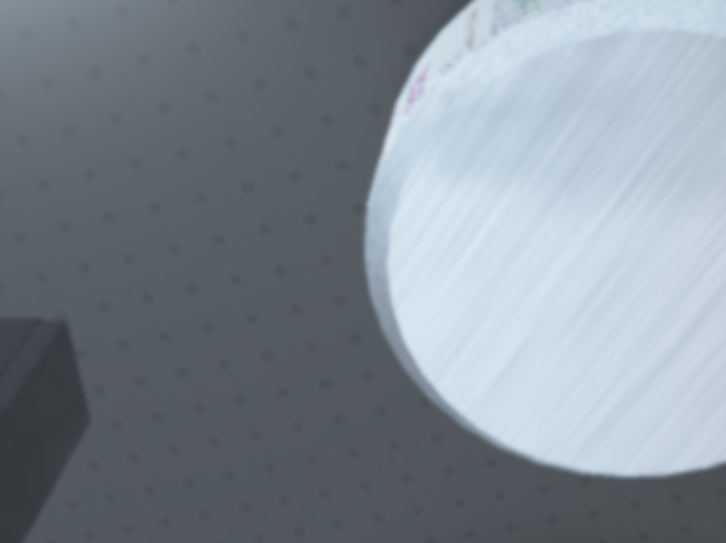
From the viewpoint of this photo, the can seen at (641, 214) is 147 mm away.
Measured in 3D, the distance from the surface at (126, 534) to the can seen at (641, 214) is 147 mm.
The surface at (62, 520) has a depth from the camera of 243 mm.
